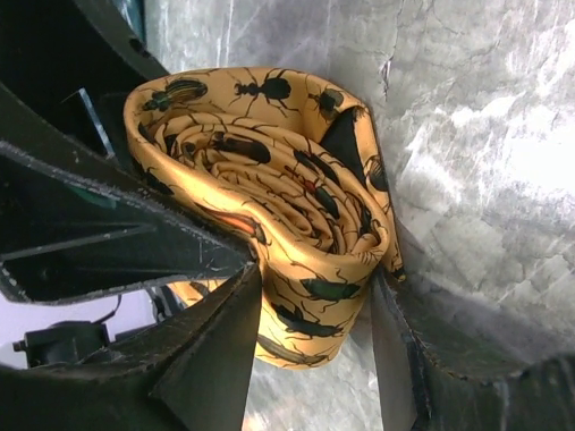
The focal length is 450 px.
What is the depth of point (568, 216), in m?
0.09
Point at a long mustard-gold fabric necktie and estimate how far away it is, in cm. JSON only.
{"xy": [226, 140], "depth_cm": 14.7}
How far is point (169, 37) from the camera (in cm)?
33.0
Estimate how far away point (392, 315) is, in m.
0.10
